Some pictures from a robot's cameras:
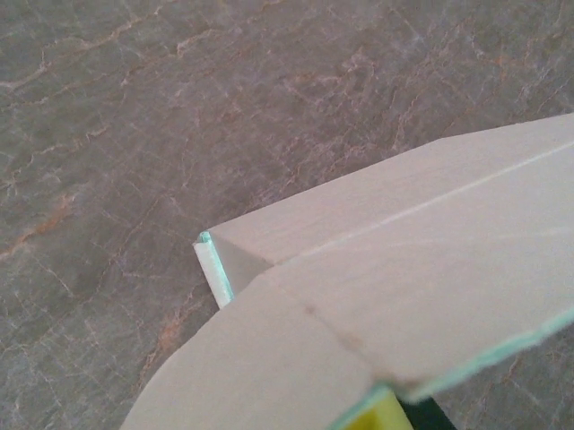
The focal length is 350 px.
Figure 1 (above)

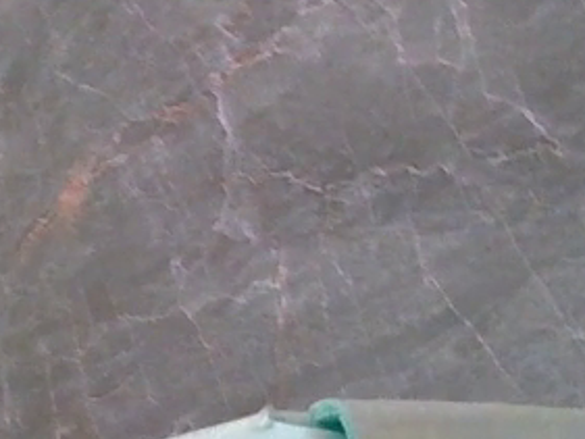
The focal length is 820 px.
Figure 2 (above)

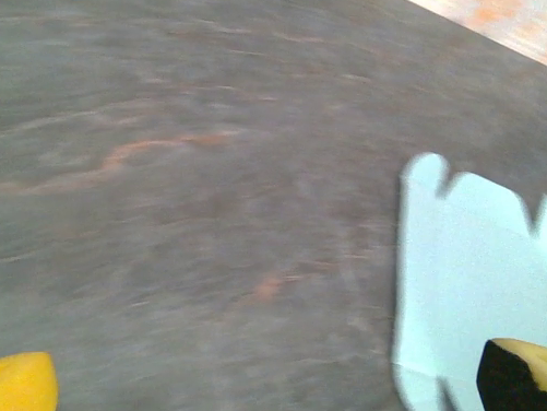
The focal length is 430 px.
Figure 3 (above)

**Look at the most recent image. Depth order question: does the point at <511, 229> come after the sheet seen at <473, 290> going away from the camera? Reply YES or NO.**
YES

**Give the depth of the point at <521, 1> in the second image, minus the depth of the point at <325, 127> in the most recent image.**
-15.2 cm

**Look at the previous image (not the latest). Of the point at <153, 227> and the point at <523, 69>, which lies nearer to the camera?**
The point at <523, 69>

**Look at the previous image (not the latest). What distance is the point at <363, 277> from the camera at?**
19.0 cm

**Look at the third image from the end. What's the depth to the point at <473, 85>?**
30.8 cm

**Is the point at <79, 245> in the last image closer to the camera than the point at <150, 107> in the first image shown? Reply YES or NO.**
YES

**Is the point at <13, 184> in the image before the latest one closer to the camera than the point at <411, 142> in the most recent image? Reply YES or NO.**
YES

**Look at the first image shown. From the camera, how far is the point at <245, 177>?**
24.4 cm

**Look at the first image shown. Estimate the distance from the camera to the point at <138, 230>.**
22.1 cm

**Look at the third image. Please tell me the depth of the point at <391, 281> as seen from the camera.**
30.0 cm

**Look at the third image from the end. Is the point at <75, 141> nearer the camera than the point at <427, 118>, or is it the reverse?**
The point at <75, 141>

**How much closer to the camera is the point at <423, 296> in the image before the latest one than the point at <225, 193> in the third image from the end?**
5.7 cm

